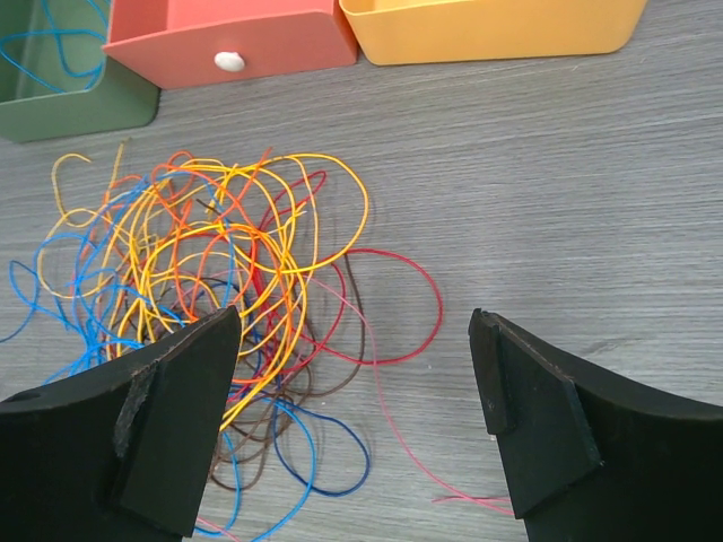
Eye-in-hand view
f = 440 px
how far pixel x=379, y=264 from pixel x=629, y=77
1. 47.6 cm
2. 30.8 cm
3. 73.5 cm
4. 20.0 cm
4. 20.0 cm
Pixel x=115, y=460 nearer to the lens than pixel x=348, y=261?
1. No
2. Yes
2. Yes
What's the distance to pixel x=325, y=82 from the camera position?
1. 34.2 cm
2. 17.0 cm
1. 34.2 cm
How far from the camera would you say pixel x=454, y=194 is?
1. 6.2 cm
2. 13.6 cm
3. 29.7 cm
3. 29.7 cm
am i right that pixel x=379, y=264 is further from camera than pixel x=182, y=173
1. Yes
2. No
2. No
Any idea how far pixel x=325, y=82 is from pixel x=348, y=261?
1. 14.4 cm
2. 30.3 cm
1. 14.4 cm
